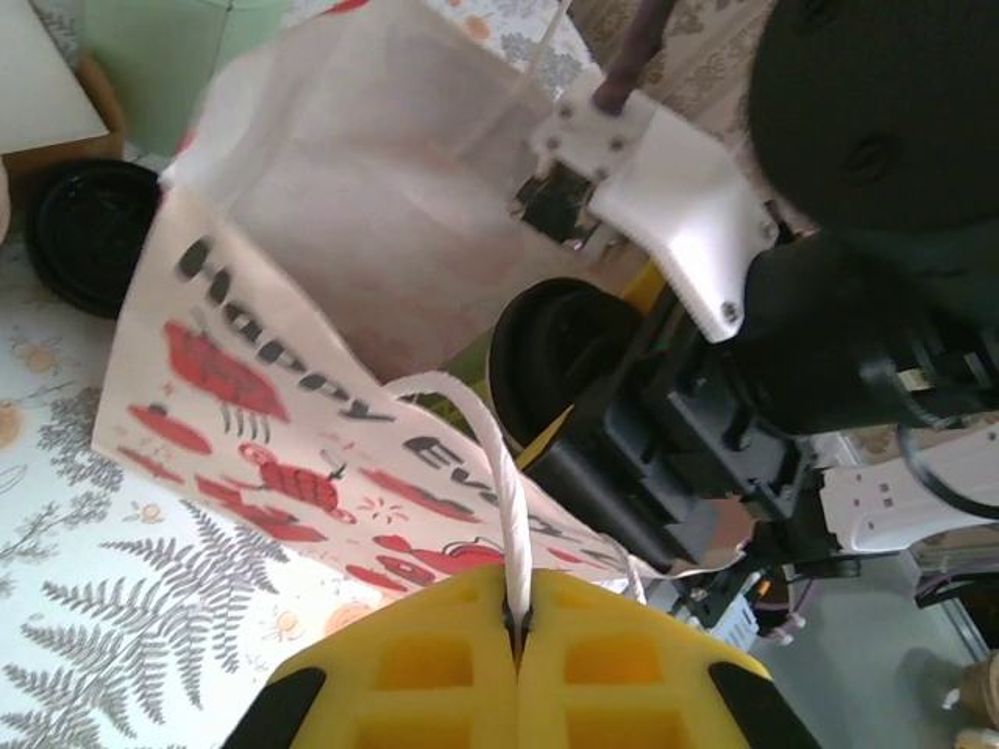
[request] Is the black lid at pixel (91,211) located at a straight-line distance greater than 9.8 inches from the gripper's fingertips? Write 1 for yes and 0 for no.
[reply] 1
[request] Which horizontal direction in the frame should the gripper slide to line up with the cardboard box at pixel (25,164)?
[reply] Left.
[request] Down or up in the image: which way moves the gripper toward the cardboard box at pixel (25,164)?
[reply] Up.
